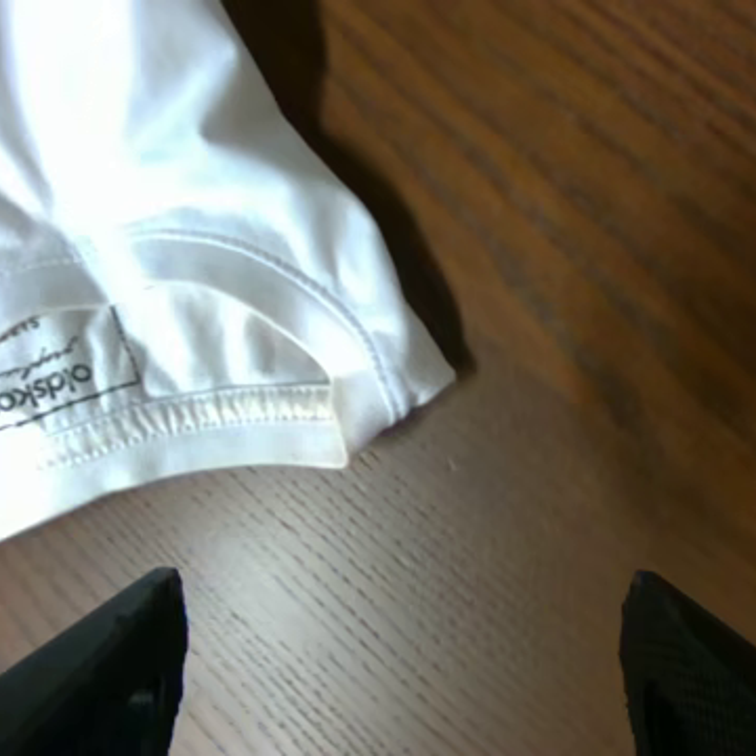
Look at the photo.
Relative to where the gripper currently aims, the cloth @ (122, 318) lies 0.078 metres to the left and 0.007 metres up.
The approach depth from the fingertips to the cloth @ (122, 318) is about 0.105 metres.
